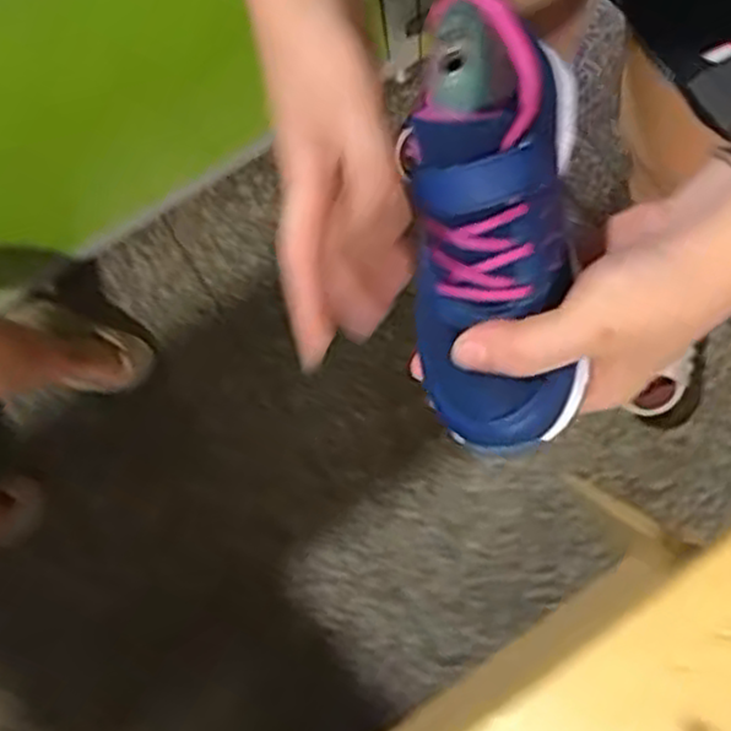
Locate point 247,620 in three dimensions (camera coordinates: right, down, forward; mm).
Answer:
(-152, 326, 1228)

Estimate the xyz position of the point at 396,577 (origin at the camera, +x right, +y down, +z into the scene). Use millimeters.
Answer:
(51, 277, 1226)

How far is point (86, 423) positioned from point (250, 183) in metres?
0.415

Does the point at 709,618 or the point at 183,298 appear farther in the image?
the point at 183,298

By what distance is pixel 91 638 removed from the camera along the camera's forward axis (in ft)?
3.951

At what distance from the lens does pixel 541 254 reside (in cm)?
35.1

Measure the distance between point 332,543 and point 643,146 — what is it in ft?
2.397

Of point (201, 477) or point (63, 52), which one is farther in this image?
point (201, 477)

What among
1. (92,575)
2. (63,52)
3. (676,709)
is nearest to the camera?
(676,709)

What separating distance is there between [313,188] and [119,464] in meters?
0.916

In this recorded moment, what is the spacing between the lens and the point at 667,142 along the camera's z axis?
69.0 centimetres

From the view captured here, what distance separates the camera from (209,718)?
3.928ft

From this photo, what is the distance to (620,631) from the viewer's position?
45.4 cm

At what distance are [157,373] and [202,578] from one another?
287 mm

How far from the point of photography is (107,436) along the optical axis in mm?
1213

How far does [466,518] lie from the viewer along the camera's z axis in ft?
4.004

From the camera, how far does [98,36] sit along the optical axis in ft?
3.063

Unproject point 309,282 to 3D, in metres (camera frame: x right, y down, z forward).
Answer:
(-0.025, -0.042, 0.386)

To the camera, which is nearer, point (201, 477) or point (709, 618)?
point (709, 618)

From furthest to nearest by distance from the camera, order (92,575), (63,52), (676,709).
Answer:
(92,575), (63,52), (676,709)

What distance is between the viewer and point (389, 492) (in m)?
1.229

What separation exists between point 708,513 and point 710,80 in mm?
986

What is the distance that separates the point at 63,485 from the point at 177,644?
0.260m
